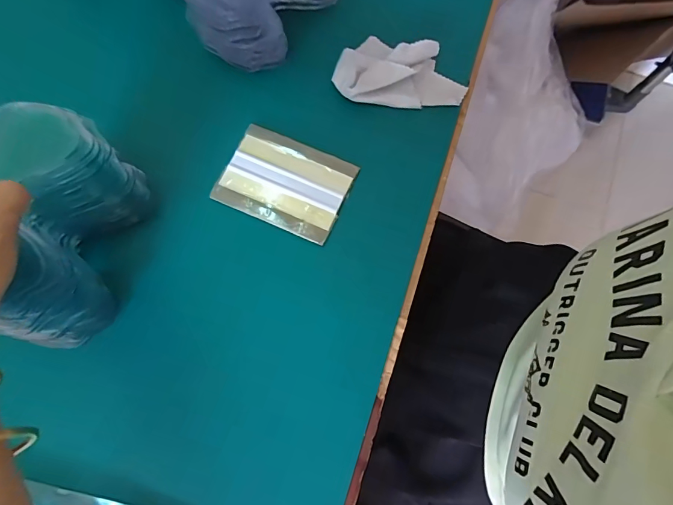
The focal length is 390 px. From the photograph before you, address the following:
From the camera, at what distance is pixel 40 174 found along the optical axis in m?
0.261

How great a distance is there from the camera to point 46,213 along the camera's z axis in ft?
0.872

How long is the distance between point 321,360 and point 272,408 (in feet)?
0.185

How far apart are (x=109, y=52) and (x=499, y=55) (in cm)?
80.0

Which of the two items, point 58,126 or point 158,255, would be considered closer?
point 58,126

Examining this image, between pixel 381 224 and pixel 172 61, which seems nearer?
pixel 381 224

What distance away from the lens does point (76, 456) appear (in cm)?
26.1

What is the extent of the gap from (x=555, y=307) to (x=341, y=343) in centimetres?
17.4

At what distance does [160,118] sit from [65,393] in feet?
1.076

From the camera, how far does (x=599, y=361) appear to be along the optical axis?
0.187 m

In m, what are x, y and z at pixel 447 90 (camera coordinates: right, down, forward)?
(0.101, -0.148, 0.353)

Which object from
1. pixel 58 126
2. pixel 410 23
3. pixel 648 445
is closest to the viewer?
pixel 648 445

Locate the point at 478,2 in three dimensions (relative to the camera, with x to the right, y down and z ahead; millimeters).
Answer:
(167, -295, 457)

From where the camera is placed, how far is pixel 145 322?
30.4cm

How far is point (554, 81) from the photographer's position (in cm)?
92.0

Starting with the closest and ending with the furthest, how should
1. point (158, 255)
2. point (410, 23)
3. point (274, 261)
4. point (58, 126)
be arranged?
point (58, 126) → point (158, 255) → point (274, 261) → point (410, 23)

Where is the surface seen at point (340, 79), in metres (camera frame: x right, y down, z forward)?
(0.003, -0.152, 0.340)

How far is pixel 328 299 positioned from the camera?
35.8cm

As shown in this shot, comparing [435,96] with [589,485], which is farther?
[435,96]

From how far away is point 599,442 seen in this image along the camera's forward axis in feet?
0.549

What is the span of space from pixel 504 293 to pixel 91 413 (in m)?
0.361

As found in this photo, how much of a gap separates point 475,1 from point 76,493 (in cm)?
60.0

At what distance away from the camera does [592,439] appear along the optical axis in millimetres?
172
